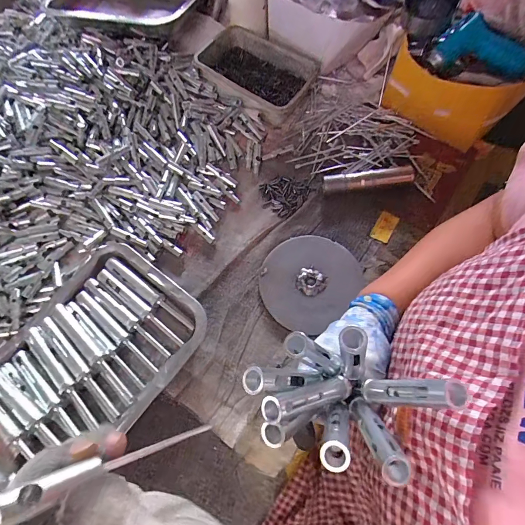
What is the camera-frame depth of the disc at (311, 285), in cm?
42.3
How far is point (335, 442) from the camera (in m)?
0.235
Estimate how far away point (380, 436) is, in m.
0.228
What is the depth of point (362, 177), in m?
0.462
